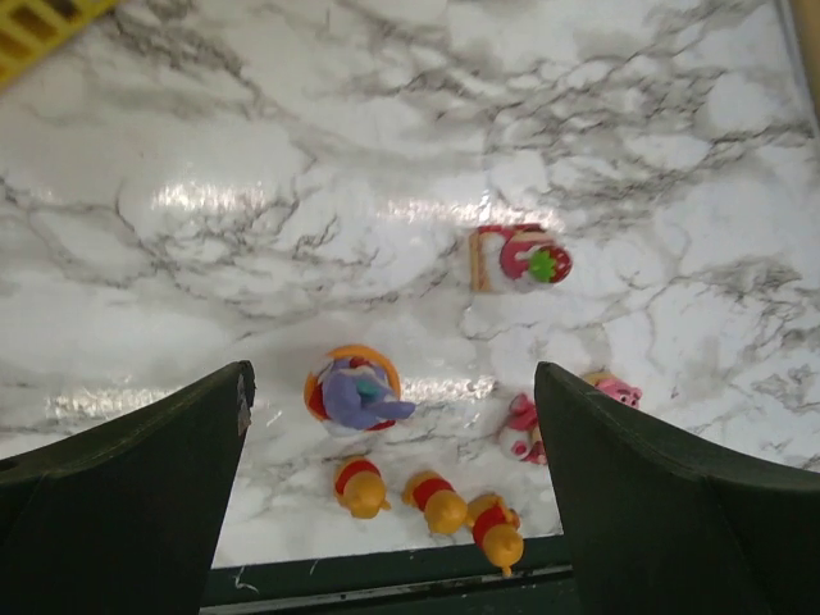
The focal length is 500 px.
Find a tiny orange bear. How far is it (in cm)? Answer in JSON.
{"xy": [428, 492], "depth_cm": 31.1}
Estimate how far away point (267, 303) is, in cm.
29.6
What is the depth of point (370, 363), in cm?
27.0
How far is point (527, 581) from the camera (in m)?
0.376
